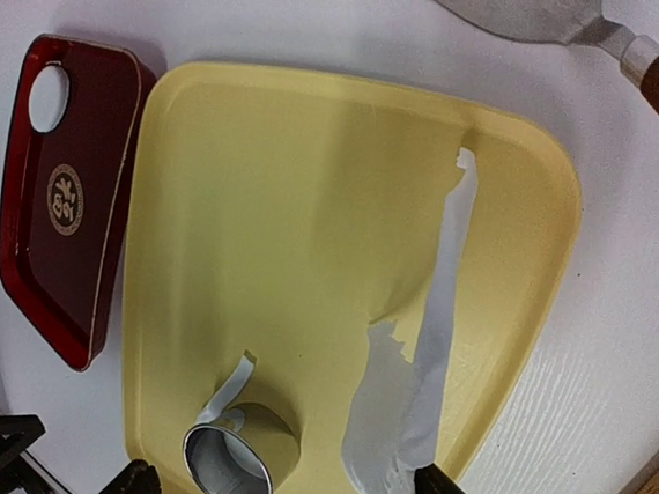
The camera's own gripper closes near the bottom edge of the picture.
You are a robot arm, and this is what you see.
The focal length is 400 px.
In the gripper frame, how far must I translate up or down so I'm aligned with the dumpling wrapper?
10.0 cm up.
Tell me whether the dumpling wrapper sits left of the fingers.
Yes.
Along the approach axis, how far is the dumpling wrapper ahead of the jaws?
Roughly 22.6 cm.
